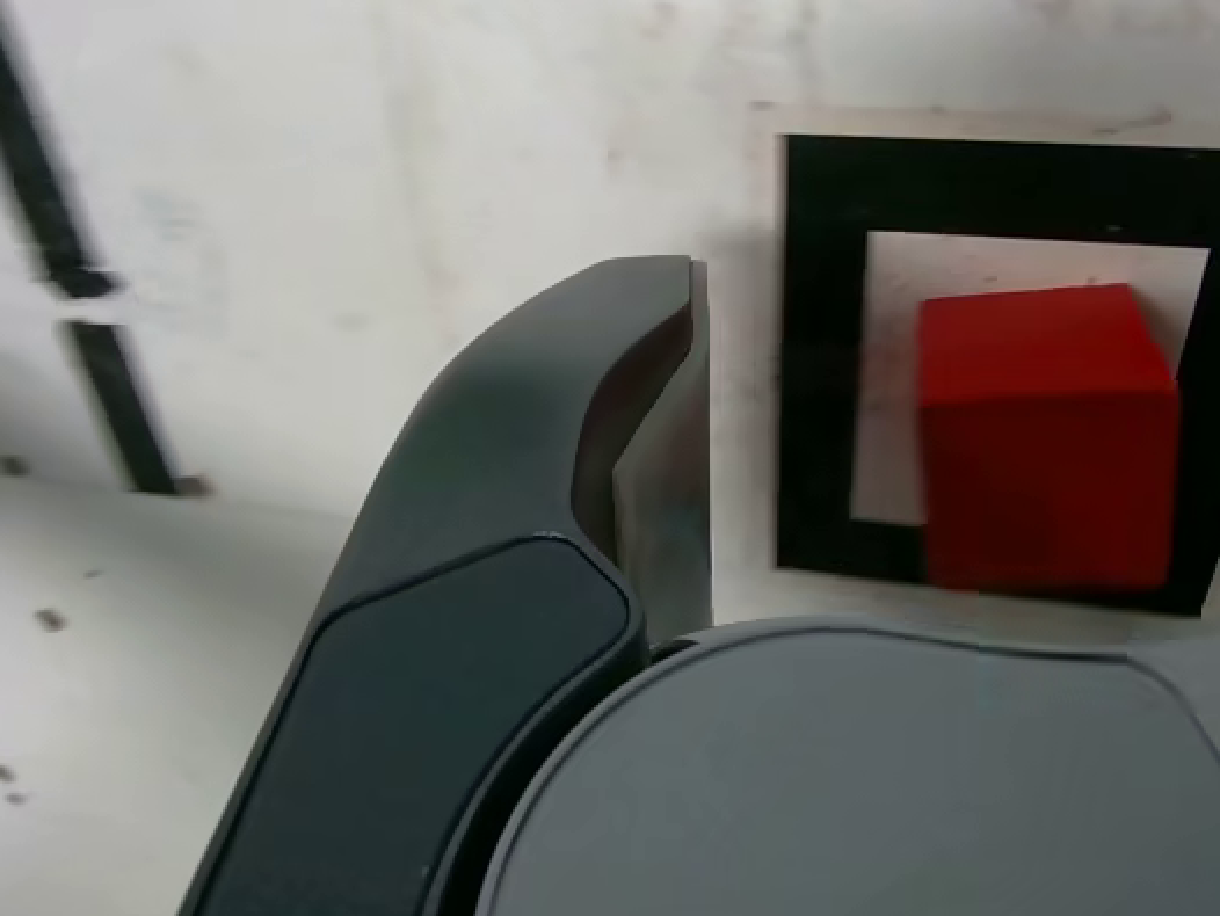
In the real world, how wide is the red cube? (Unit: centimetres) -> I'd say 3.8 centimeters.
Report the longest visible dimension of the red cube. (Unit: centimetres) -> That's around 5.4 centimeters.
